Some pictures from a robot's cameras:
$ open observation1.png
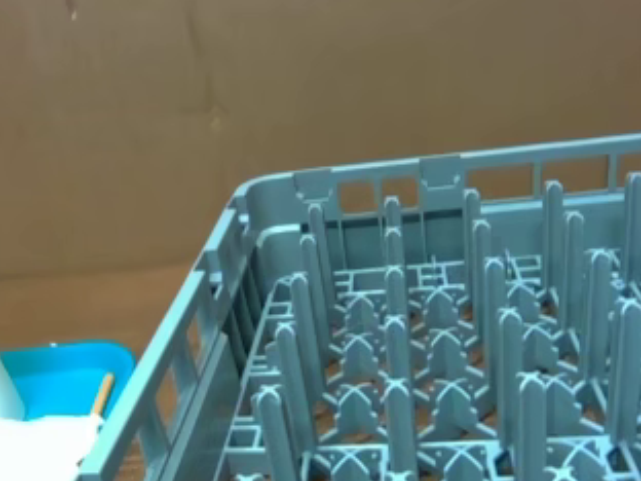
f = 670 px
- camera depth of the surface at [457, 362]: 16.0 in
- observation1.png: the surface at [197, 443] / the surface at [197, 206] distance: 13.4 in
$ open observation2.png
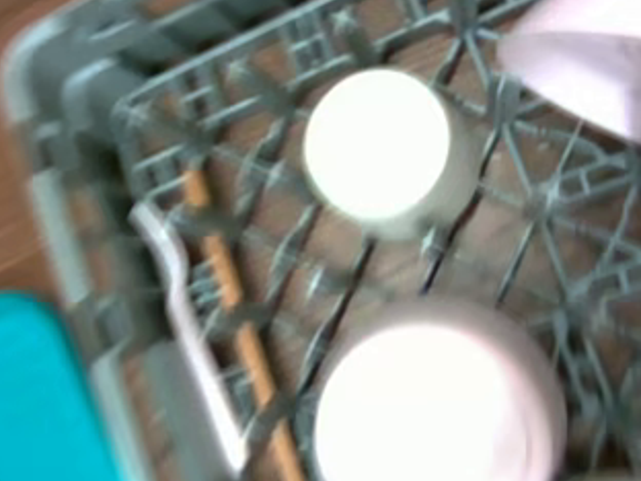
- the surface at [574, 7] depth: 7.3 in
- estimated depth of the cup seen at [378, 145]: 10.3 in
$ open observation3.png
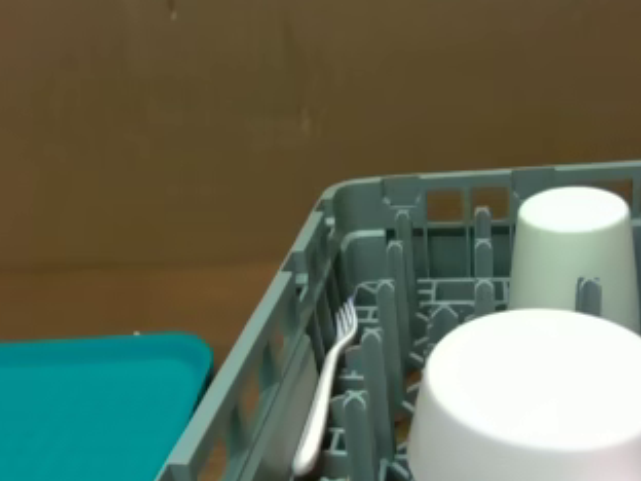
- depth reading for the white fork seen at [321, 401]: 14.6 in
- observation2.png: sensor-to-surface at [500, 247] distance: 14.1 in
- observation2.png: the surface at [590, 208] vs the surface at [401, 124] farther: the surface at [590, 208]
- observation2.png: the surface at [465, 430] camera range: 10.7 in
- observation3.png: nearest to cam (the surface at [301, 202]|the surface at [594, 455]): the surface at [594, 455]
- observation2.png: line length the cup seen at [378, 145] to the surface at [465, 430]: 4.8 in
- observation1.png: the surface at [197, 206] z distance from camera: 24.5 in
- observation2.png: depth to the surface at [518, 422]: 10.5 in
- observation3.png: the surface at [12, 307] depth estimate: 25.1 in
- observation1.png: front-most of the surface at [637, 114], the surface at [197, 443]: the surface at [197, 443]
